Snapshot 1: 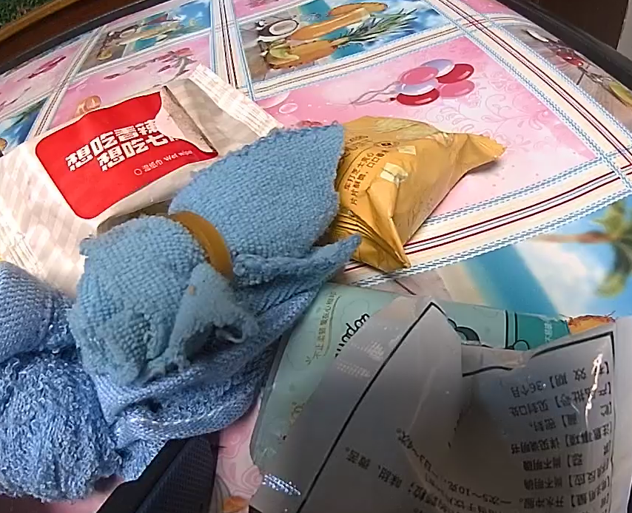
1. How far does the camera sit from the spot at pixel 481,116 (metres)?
Roughly 0.187 m
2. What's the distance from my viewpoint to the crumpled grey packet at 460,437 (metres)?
Roughly 0.082 m
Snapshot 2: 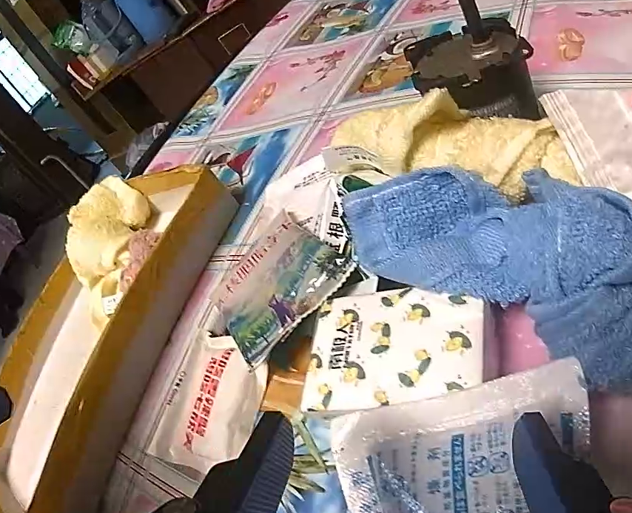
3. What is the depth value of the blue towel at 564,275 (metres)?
Roughly 0.116 m
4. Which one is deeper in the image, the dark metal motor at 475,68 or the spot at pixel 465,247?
The dark metal motor at 475,68
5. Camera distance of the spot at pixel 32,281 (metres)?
Roughly 3.047 m
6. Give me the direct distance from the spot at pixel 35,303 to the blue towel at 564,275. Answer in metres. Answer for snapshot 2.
Roughly 0.420 m
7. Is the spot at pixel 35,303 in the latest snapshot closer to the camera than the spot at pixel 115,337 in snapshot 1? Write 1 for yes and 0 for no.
0
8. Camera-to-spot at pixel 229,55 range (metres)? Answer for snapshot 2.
Roughly 1.478 m
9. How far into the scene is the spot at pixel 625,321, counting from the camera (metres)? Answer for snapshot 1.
Roughly 0.067 m
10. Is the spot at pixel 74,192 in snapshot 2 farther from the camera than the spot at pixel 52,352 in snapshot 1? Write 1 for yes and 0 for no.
1
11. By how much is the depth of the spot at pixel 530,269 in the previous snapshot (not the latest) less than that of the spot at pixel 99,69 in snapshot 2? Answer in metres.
1.631 m
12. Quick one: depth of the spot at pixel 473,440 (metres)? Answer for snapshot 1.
Roughly 0.081 m
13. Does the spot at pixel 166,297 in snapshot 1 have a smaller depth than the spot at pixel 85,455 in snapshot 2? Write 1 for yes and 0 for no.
1
